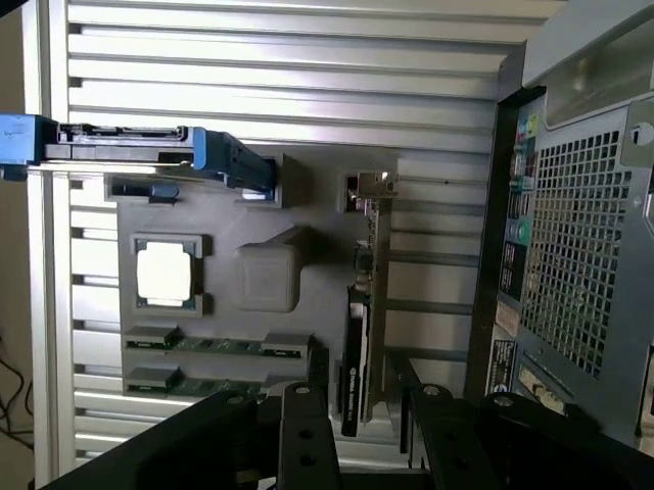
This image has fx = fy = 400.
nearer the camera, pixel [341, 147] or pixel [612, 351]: pixel [612, 351]
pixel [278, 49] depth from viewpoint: 0.305 m
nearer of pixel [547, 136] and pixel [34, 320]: pixel [547, 136]
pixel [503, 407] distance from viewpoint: 0.099 m
